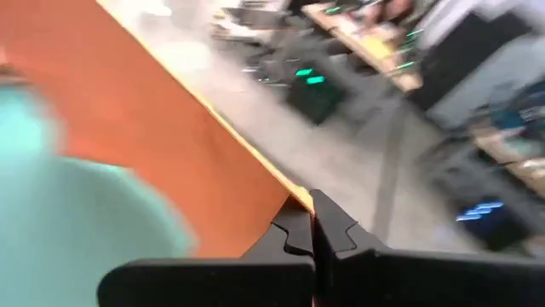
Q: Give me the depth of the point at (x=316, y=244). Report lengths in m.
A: That's 0.078 meters.
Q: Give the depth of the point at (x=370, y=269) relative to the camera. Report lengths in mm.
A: Looks like 46 millimeters.
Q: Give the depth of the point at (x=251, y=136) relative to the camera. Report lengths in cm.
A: I'd say 223.8 centimeters.
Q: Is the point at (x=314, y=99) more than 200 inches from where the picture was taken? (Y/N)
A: N
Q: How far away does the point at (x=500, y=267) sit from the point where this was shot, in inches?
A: 1.3 inches.
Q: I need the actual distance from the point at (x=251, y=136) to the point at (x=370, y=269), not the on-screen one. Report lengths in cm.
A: Estimated: 220.7 centimeters.
